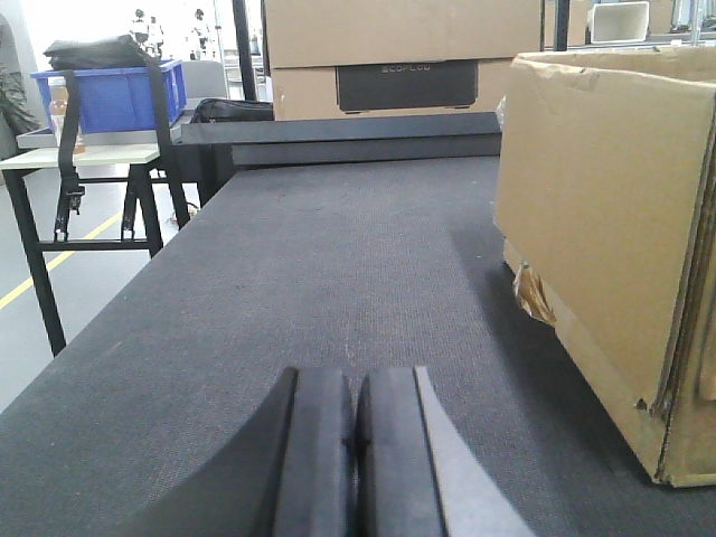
depth at the blue plastic bin @ [113, 94] (cm) ... 133.2
farther one between the carton @ [604, 247] and the spot at [159, 102] ... spot at [159, 102]
proximity winner the spot at [650, 405] vs the spot at [209, 173] ... spot at [650, 405]
the spot at [263, 124]/the spot at [248, 387] farther from lens ... spot at [263, 124]
